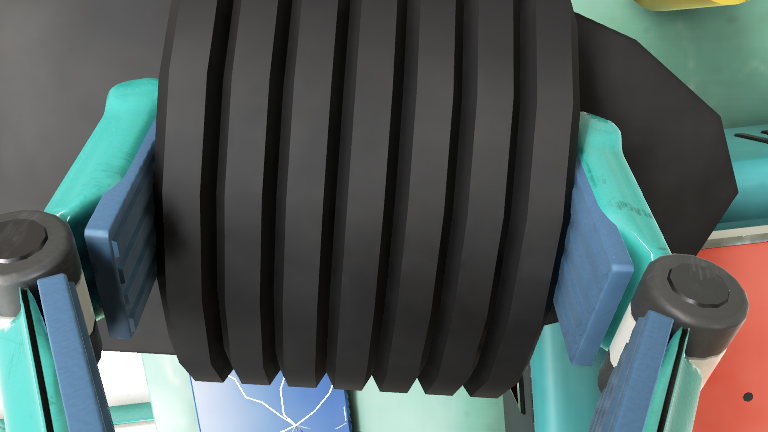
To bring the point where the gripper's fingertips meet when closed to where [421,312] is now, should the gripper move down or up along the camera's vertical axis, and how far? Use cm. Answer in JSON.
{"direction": "down", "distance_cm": 2.5}

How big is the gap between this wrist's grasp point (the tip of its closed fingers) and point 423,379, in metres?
0.05

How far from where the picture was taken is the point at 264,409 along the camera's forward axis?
0.33m

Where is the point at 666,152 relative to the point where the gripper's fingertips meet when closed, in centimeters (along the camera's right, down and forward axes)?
(6.8, -0.6, 2.3)

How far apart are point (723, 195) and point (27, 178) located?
15.8 centimetres

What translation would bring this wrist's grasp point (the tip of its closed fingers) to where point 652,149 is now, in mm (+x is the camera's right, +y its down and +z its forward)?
(65, -7, 22)

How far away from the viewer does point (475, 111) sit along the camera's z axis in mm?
115

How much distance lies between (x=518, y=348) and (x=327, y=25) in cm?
6.7

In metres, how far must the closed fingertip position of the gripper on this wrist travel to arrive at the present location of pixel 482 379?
0.05

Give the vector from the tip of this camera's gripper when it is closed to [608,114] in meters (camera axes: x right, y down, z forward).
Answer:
(0.054, -0.014, 0.020)

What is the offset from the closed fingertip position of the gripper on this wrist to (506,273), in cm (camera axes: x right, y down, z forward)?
(2.5, 1.8, -1.3)

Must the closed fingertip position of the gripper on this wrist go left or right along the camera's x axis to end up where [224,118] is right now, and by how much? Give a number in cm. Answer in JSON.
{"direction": "left", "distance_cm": 2.2}

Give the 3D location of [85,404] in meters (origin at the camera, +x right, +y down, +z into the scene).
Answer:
(-0.034, 0.021, 0.079)

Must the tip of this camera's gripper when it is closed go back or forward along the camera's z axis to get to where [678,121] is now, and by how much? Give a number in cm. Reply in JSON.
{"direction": "forward", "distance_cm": 2.1}

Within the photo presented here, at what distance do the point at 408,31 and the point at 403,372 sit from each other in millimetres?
64

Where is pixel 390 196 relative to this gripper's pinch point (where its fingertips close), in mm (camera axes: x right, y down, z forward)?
(5, 5, -19)

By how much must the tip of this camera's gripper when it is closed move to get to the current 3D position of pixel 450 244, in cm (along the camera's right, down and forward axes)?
(1.5, 1.3, -1.5)

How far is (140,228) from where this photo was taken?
112 millimetres

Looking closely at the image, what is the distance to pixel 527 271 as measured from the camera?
0.395 feet

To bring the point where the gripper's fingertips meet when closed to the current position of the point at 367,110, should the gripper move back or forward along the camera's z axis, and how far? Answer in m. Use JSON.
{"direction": "back", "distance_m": 0.022}
